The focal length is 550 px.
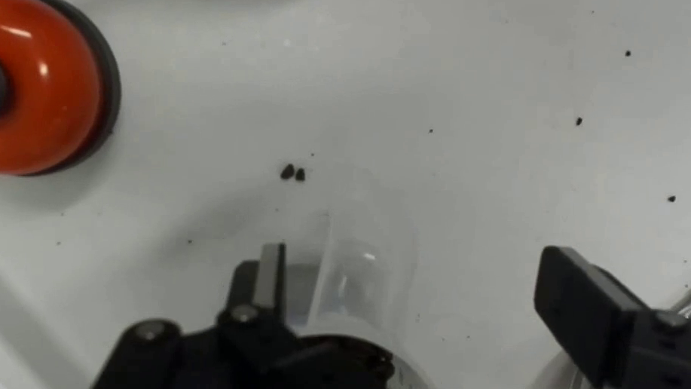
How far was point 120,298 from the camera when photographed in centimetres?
23.8

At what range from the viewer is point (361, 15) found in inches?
9.07

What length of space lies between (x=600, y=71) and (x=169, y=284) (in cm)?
21.0

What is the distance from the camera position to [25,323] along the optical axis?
228 millimetres

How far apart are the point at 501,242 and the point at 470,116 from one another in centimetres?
6.0

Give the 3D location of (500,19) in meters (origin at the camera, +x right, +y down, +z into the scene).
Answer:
(0.064, -0.073, 0.239)

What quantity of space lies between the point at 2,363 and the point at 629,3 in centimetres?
30.2

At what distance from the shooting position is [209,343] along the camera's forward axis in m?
0.115

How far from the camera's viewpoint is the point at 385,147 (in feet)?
0.793

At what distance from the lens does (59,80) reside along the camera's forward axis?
18.4cm

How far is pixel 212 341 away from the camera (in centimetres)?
11.6

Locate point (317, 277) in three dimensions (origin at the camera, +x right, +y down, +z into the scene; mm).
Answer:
(-13, 37, 243)

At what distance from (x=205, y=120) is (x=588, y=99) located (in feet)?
0.545

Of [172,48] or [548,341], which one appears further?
[548,341]

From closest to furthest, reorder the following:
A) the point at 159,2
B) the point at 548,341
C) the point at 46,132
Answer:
the point at 46,132 → the point at 159,2 → the point at 548,341

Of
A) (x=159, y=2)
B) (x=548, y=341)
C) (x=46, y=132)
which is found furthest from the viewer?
(x=548, y=341)

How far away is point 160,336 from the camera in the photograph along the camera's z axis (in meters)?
0.107

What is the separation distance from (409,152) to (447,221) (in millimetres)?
36

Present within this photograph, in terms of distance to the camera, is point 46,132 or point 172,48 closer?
point 46,132

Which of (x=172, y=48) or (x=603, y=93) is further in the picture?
(x=603, y=93)

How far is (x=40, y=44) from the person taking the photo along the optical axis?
0.590 ft

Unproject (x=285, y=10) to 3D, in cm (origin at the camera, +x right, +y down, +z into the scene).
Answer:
(-2.5, -7.5, 22.6)

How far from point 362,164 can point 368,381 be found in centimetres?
15.5
